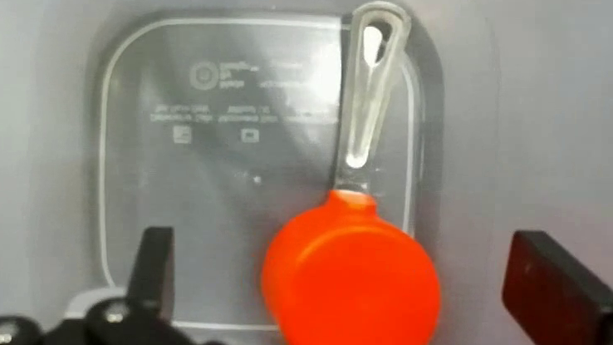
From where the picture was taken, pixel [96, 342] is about 10 cm away.
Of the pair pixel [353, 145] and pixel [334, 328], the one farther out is pixel [353, 145].
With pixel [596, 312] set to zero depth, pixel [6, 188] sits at 7 cm.
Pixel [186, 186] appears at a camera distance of 22 cm.
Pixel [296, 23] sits 22 cm from the camera.
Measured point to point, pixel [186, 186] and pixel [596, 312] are 13 cm apart.
